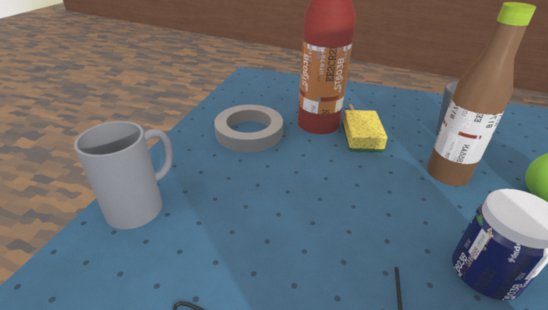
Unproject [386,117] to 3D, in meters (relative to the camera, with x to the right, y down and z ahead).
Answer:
(0.213, -0.071, 0.615)

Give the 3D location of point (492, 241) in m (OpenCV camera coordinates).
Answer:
(0.196, 0.078, 0.292)

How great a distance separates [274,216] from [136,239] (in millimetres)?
165

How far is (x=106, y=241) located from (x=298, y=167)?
26.9 centimetres

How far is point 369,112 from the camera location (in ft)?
1.860

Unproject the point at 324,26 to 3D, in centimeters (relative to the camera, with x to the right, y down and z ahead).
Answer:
(7.1, -18.1, 45.9)

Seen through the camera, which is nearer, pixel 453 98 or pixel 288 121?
pixel 453 98

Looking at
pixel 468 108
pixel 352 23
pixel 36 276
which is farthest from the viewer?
pixel 352 23

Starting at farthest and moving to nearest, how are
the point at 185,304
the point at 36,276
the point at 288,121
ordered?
the point at 288,121 → the point at 36,276 → the point at 185,304

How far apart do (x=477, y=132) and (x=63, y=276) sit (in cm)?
50.3

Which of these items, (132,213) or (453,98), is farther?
(453,98)

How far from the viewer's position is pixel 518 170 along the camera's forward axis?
1.610 ft

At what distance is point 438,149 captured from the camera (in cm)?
45.4

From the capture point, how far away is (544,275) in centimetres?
34.7

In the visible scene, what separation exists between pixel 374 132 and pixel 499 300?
0.890 ft

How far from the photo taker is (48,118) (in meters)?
2.118

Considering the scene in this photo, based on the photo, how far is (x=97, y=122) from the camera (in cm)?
208.6

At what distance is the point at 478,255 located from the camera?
1.015ft

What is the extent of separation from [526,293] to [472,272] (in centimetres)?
6.6

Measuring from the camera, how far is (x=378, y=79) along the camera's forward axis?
2680 millimetres

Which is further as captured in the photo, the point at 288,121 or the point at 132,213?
the point at 288,121

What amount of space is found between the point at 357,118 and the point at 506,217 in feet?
0.968

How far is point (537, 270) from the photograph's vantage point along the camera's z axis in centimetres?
29.2
